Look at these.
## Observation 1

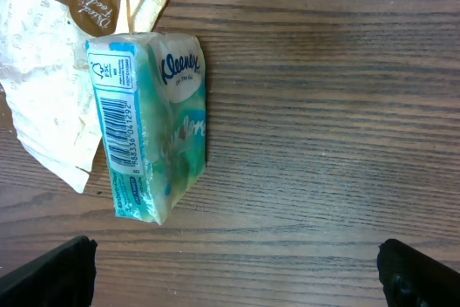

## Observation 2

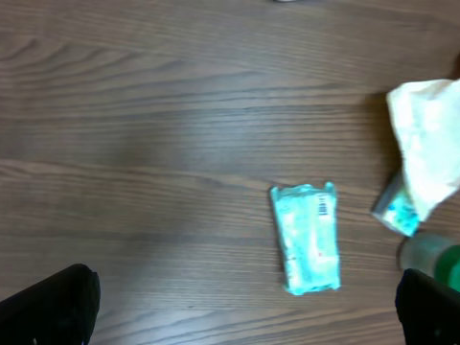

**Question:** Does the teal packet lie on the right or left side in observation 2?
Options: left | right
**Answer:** right

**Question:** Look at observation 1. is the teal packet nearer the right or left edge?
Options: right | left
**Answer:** left

